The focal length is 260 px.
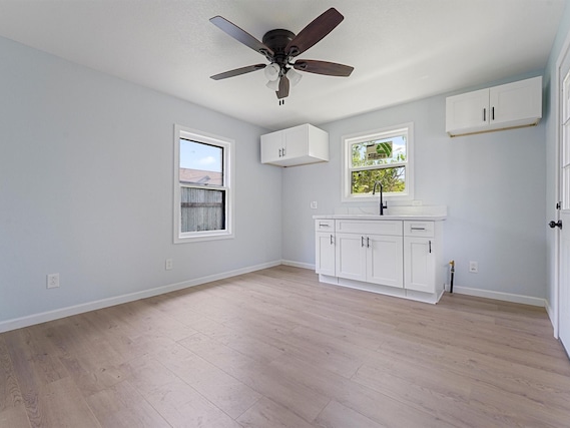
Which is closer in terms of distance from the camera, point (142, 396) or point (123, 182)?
point (142, 396)

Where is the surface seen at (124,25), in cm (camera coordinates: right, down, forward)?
(-126, -149, 209)

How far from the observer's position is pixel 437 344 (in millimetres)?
1950

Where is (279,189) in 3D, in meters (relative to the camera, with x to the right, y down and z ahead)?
(-0.09, -0.45, 4.92)

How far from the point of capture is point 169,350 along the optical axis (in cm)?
191

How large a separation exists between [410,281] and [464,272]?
31.1 inches

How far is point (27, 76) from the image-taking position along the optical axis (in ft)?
7.70

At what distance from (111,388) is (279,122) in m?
3.93

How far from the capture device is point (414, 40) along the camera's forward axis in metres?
2.24

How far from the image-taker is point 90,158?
2.70 metres

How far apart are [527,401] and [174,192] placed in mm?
3576

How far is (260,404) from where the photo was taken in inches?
53.4

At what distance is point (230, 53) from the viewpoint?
244 centimetres

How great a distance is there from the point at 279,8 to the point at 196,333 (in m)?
2.57

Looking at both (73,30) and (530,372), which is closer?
(530,372)

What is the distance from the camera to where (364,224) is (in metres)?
3.23

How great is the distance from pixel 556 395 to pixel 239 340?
190 centimetres

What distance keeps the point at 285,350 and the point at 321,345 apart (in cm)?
28

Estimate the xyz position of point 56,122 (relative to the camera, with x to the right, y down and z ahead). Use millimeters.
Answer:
(-2150, -859, 2498)

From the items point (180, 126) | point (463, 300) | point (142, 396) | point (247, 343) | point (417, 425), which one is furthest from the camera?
point (180, 126)

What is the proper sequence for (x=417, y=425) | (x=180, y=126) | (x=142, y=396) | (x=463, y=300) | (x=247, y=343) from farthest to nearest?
(x=180, y=126), (x=463, y=300), (x=247, y=343), (x=142, y=396), (x=417, y=425)

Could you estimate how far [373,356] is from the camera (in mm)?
1802

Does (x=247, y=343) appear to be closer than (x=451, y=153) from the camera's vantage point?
Yes
